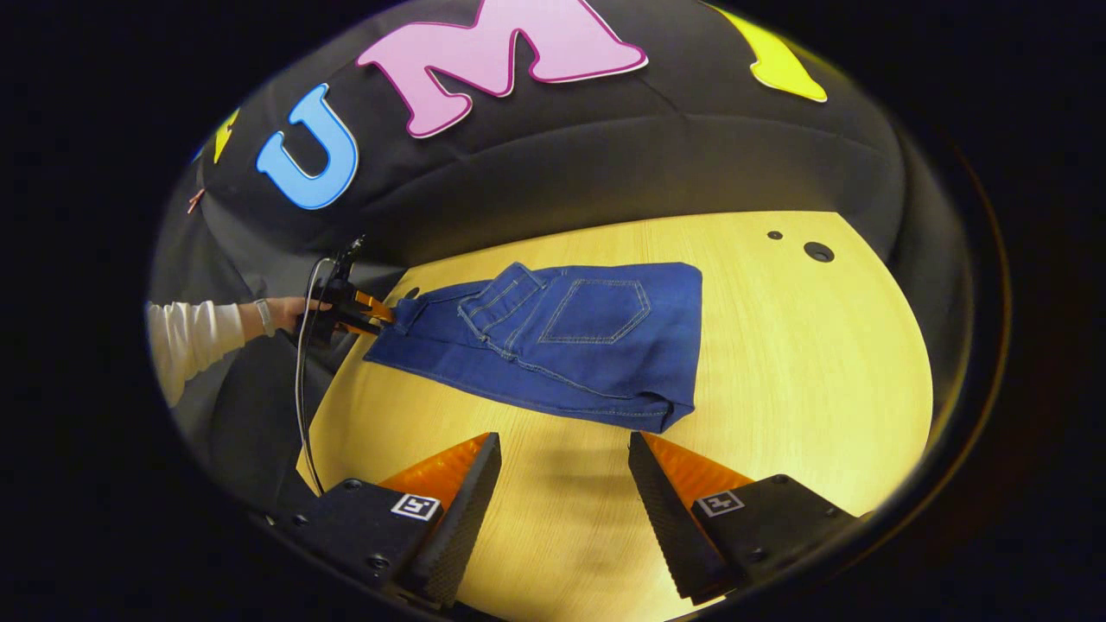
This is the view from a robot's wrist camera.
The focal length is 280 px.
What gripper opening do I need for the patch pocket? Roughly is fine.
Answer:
Maybe 12 cm.
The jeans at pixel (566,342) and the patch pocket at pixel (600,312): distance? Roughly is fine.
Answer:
Best guess: 6 cm.
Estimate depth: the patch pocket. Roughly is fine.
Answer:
Its depth is about 33 cm.
